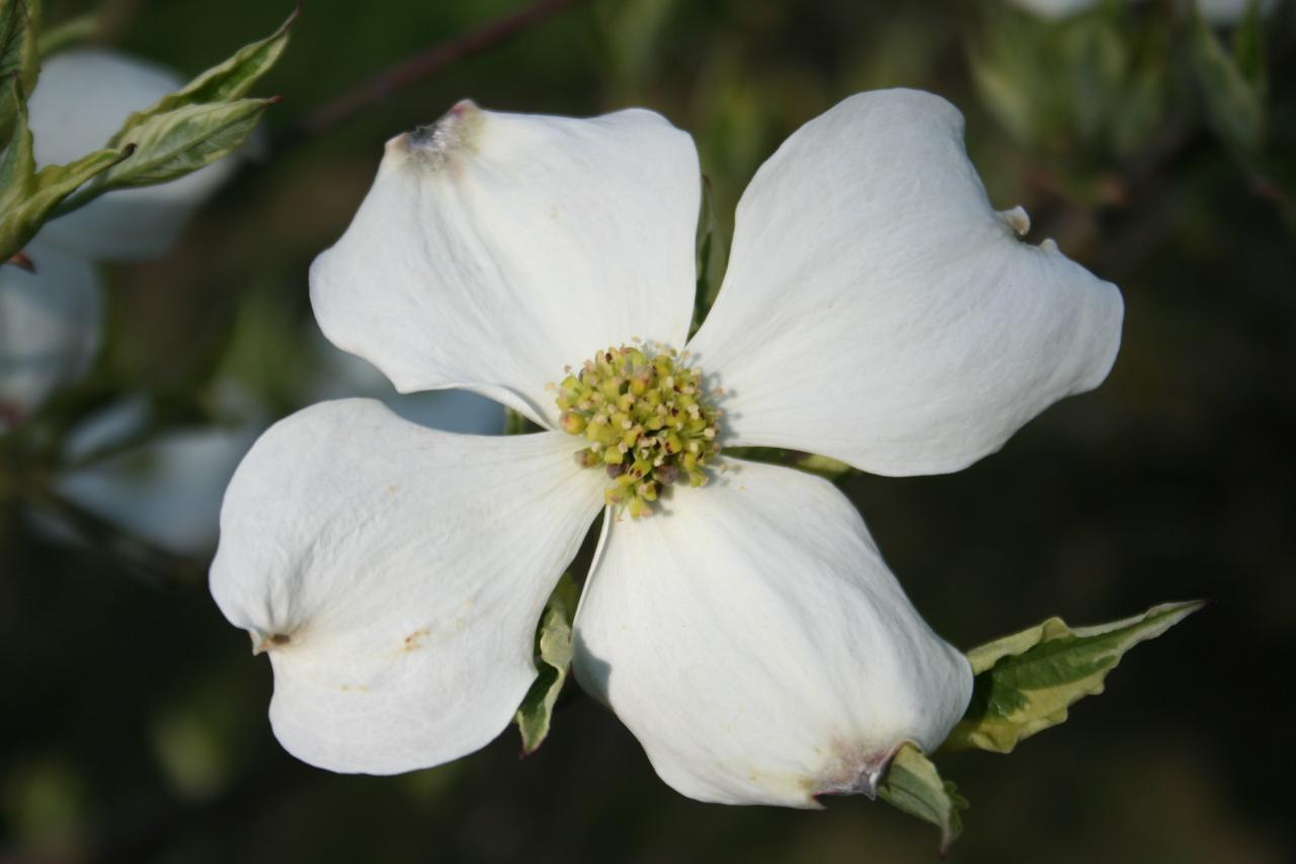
- How much distance separates the camera from the green leaf at <1047, 674>?
- 17.9 cm.
